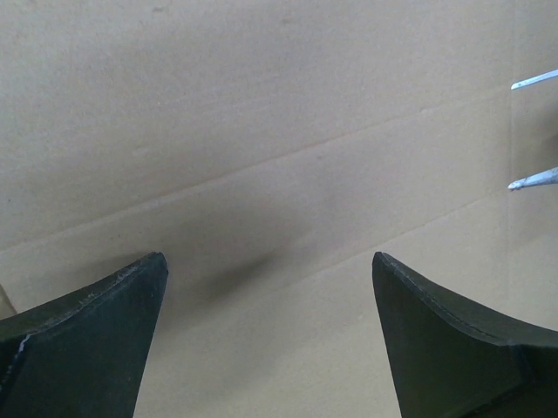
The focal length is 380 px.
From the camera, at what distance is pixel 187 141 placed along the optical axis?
0.481 feet

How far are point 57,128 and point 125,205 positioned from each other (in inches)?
1.37

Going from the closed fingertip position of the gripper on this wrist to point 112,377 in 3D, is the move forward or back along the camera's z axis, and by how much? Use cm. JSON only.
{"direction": "back", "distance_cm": 4.6}

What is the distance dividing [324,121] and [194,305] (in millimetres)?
99

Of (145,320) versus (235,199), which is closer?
(145,320)

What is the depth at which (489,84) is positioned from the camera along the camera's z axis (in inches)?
7.87

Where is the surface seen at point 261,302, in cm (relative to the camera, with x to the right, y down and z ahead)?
(-0.8, 4.4, 17.8)

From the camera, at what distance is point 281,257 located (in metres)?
0.176

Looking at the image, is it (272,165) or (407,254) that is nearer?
(272,165)

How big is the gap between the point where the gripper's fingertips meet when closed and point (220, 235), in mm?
26

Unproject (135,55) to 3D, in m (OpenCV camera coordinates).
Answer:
(-0.050, -0.054, 0.132)

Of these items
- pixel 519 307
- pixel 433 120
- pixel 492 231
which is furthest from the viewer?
pixel 519 307

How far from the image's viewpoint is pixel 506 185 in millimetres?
225

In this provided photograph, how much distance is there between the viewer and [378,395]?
229mm

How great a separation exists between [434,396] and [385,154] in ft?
0.396

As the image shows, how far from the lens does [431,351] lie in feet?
0.294

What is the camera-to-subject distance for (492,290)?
0.246 m

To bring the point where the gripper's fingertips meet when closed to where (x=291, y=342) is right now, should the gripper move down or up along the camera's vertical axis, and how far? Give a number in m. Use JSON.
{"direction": "down", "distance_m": 0.048}

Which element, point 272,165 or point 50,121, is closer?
point 50,121

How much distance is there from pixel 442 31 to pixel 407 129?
49mm

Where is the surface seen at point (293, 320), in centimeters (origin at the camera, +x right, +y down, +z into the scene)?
(0.7, 5.6, 18.8)

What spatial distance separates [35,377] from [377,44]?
0.553 feet

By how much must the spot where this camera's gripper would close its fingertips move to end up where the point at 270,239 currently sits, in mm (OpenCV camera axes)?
(1, -7, 22)

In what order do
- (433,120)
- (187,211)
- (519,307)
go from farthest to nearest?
1. (519,307)
2. (433,120)
3. (187,211)

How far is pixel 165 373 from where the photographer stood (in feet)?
0.550

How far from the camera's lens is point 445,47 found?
0.182m

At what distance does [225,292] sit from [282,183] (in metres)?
0.055
